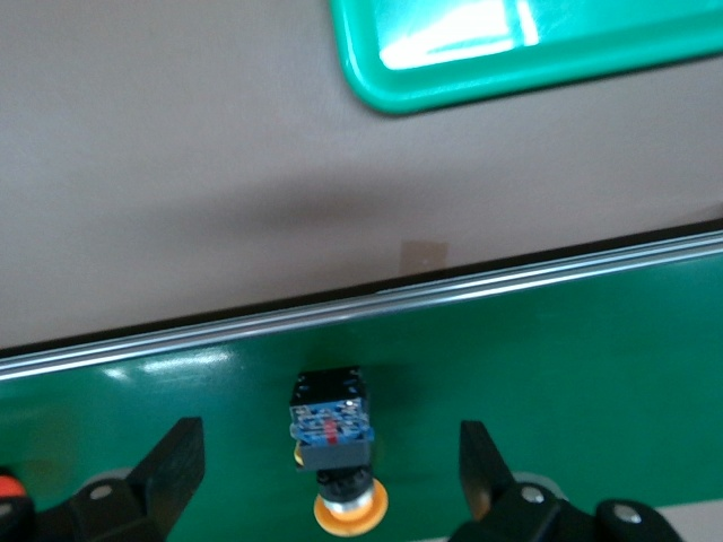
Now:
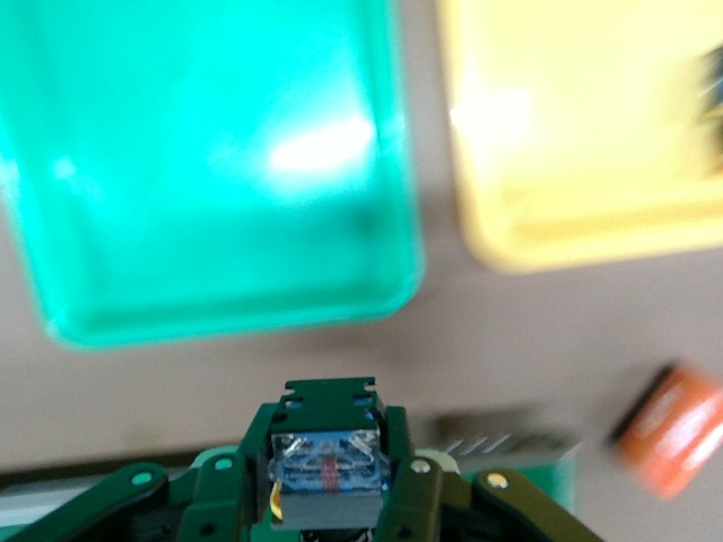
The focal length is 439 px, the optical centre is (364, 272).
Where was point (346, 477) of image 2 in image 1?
moved
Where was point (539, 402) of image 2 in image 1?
out of view
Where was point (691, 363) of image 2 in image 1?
out of view
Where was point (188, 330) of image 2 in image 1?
[530, 78]
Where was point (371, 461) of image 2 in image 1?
moved
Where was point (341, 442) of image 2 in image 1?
moved
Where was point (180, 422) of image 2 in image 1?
[471, 231]
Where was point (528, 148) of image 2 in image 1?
out of view
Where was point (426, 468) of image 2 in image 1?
on the gripper
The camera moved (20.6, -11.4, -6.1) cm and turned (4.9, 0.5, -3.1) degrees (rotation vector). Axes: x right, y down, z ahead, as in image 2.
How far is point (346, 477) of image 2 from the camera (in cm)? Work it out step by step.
In image 1: it moved, so can't triangulate
Depth by eye ≈ 12.7 cm
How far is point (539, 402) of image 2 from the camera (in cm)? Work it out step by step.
In image 1: out of view, so can't triangulate
Depth by eye ≈ 32.2 cm
